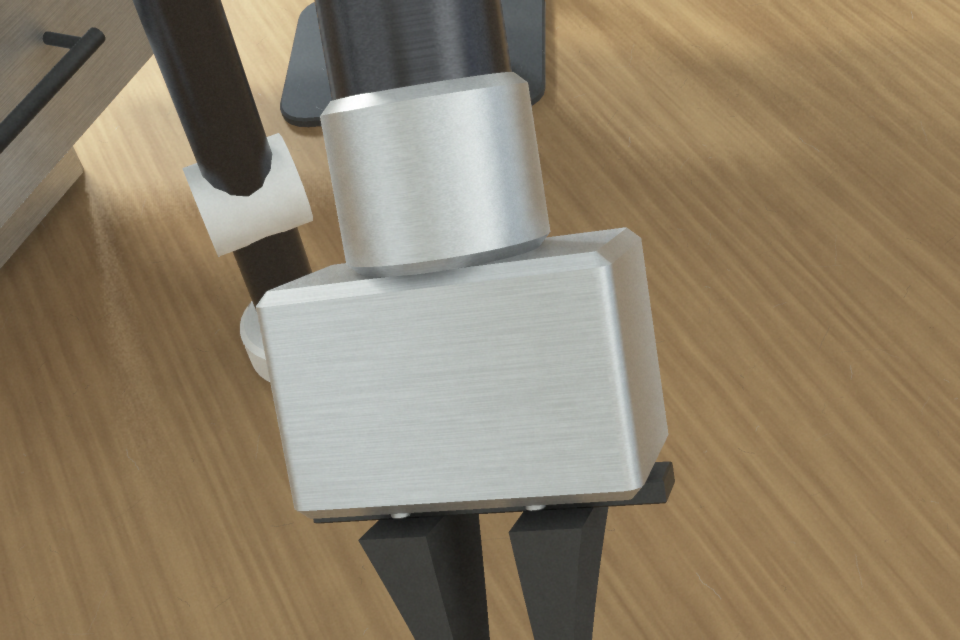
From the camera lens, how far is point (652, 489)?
29.4 centimetres

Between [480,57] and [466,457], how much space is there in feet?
0.30

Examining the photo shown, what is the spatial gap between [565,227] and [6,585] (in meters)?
0.45

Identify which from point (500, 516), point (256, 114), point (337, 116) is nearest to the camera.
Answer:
point (337, 116)

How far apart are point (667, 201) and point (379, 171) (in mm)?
654

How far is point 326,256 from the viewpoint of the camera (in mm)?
917

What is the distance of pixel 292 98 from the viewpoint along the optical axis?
1.03 meters

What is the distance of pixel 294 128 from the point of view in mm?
1020

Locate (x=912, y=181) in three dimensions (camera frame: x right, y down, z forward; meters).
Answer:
(0.310, -0.099, 0.892)

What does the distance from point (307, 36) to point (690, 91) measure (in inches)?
13.34

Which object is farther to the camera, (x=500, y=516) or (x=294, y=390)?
(x=500, y=516)

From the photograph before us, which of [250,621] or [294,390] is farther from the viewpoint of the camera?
[250,621]

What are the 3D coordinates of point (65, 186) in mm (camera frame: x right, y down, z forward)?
(-329, -106, 986)

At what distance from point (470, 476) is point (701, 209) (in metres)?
0.64

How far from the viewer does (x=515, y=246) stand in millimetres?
285

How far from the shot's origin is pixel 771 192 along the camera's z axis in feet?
2.96

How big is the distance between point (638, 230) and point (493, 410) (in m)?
0.63

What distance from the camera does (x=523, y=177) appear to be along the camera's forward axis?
0.938 feet

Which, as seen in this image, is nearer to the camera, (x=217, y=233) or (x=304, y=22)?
(x=217, y=233)

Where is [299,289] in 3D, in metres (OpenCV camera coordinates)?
(-0.043, -0.007, 0.294)

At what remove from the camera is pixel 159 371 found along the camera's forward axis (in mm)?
864

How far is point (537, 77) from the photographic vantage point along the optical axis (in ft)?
3.31

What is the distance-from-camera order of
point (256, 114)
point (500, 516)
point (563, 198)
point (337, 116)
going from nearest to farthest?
point (337, 116) < point (256, 114) < point (500, 516) < point (563, 198)
